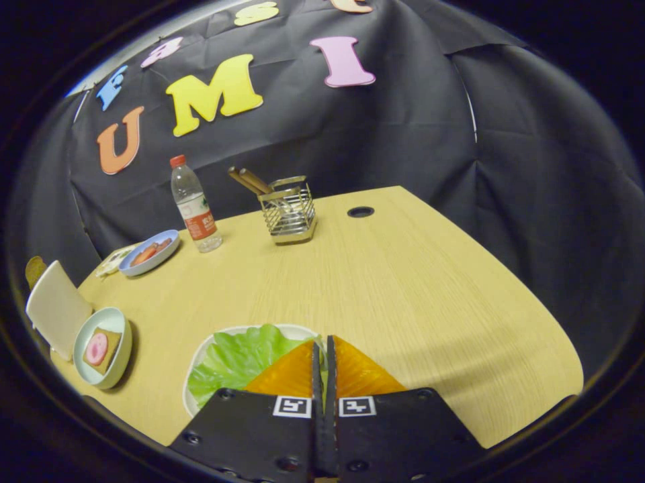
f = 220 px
[request] Distance from camera: which is greater, the wooden table at pixel column 402, row 288 or the spot at pixel column 442, row 315? Return JSON.
[reply] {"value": "wooden table at pixel column 402, row 288"}
[request] Distance from camera: which is greater, the leafy greens at pixel column 237, row 358 or the spot at pixel column 316, row 280? Return JSON.
[reply] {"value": "spot at pixel column 316, row 280"}
[request] Distance from camera: which is greater, the spot at pixel column 434, row 154 or the spot at pixel column 248, row 273? Return JSON.
[reply] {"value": "spot at pixel column 434, row 154"}
[request] Distance from camera: which is greater, the spot at pixel column 467, row 201 or the spot at pixel column 373, row 318? Return JSON.
[reply] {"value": "spot at pixel column 467, row 201"}
[request] Tell me how far into the scene the spot at pixel column 279, row 172 sits, measured from the camera. I need it in inches. Return JSON.
[reply] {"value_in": 26.9}
